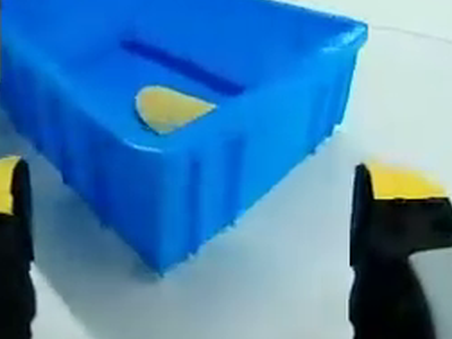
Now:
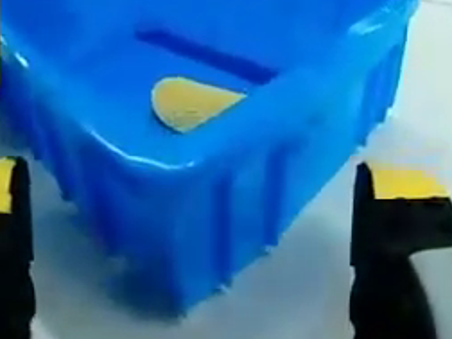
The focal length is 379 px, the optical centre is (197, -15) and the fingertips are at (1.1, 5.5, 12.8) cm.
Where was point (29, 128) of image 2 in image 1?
[34, 121]
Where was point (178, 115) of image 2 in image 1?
[158, 119]
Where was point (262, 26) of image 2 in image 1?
[233, 46]
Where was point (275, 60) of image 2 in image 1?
[243, 77]
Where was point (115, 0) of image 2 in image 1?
[104, 13]
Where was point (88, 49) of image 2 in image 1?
[80, 52]
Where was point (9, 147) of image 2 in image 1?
[12, 141]
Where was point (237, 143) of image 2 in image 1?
[208, 145]
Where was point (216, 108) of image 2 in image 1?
[190, 115]
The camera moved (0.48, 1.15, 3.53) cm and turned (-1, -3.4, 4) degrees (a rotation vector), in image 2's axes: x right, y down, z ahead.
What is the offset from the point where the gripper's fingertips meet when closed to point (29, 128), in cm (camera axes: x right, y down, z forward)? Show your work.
In image 1: (34, 121)
Lens distortion: large, but it mostly cancels out here
Without the rotation = (34, 121) rotated by (1, 3.4, -4) degrees = (70, 121)
Disparity in x = 70 − 29 = 41 px
Pixels from centre = 70 − 197 = -127 px
Depth = (focal length × move right − pixels from centre × move ahead) / disparity = (379 × 0.48 − (-127) × 3.53) / 41 = (181.92 − (-448.31)) / 41 = 630.23 / 41 = 15.4 cm
Right of the camera ≈ -7.8 cm
Down from the camera ≈ 6.6 cm
Offset = (right, down, depth) − fingertips = (-7.8, 6.6, 15.4) − (1.1, 5.5, 12.8) = (-8.9, 1.1, 2.6) cm
Would the fingertips close on that exact spot? no
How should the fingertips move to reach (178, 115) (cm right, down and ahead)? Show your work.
In image 1: (158, 119)
Lens distortion: too large to triangulate
Depth by eye ≈ 18.8 cm
Right of the camera ≈ -1.0 cm
Down from the camera ≈ 6.8 cm
Offset = (right, down, depth) − fingertips = (-1.0, 6.8, 18.8) − (1.1, 5.5, 12.8) = (-2.1, 1.3, 6.0) cm
Would the fingertips close on that exact spot? no
